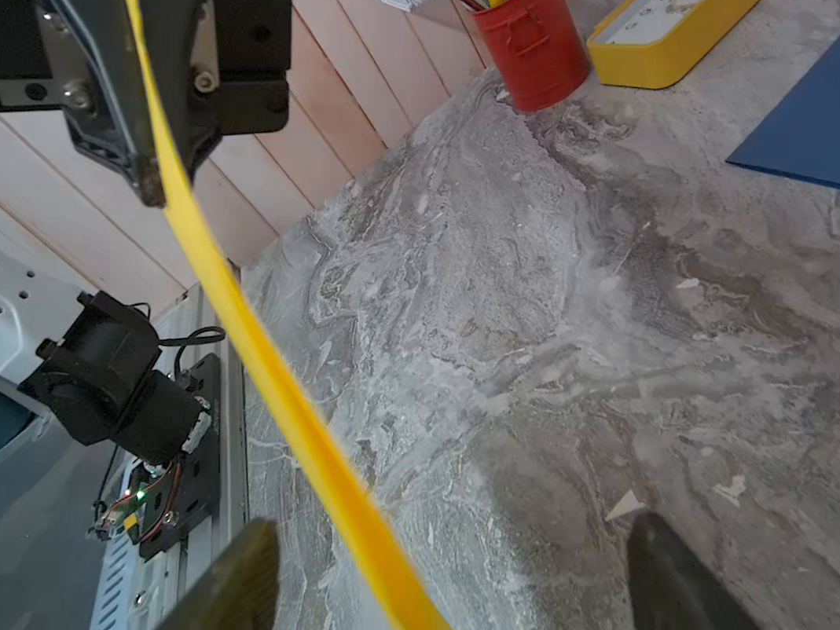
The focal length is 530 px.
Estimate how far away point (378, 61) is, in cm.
70.4
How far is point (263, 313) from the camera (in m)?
0.596
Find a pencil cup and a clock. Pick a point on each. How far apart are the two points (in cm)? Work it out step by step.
Pencil cup: pixel (526, 28), depth ≈ 52.2 cm
Clock: pixel (647, 45), depth ≈ 46.2 cm
Gap in the image plane ≈ 10.5 cm
Depth gap = 52.2 − 46.2 = 6.0 cm
Straight-line distance = √(gap in the image plane² + depth gap²) = √(10.5² + 6.0²) = 12.1 cm
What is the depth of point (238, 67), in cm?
18.2
